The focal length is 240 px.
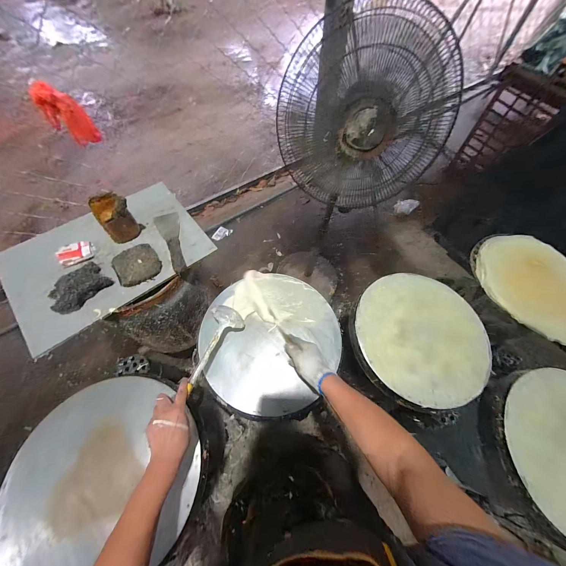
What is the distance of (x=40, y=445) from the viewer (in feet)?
1.716

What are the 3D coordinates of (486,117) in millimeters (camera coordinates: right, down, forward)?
(1710, -1390, 2031)

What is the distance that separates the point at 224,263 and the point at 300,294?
1.100m

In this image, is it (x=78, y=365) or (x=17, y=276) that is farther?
(x=78, y=365)

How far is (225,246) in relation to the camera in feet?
5.885

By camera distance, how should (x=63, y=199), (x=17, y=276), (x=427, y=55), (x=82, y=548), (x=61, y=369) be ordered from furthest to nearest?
(x=63, y=199)
(x=61, y=369)
(x=427, y=55)
(x=17, y=276)
(x=82, y=548)

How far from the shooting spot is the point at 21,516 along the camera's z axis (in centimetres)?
47.7

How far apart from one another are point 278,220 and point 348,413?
1.686 meters

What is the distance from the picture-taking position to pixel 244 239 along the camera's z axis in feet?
6.028

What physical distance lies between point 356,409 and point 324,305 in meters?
0.314

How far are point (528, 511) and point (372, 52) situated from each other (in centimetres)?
129.3

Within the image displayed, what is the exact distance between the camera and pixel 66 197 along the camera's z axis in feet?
6.044

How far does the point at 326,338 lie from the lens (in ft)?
2.233

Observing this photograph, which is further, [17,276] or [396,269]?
[396,269]

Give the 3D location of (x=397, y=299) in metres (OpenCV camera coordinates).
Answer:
(0.342, 0.050, 0.718)

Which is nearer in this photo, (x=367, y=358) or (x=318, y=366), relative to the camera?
(x=318, y=366)

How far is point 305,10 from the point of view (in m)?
1.632

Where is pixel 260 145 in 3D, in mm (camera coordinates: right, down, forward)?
(-202, -1229, 2151)

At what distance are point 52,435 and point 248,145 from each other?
2.180 meters

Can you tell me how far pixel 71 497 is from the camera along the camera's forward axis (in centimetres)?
50.7

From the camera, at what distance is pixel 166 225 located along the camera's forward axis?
72.4 centimetres

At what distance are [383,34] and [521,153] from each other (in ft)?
4.197

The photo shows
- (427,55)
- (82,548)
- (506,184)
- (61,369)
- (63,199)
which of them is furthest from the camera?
(63,199)
